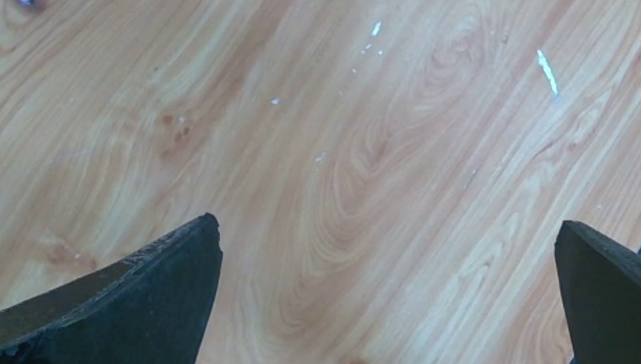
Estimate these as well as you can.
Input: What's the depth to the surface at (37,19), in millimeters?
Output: approximately 325 millimeters
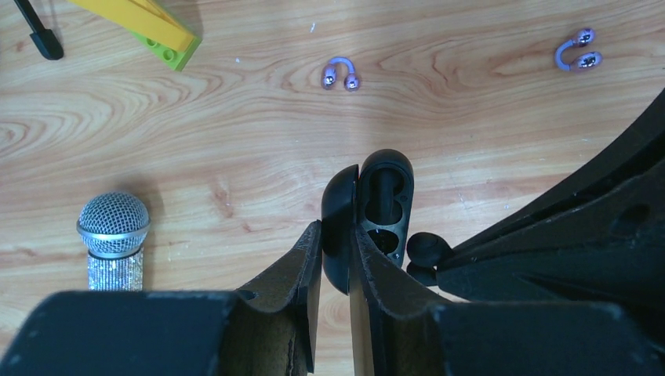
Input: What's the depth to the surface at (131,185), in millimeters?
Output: approximately 301 millimeters
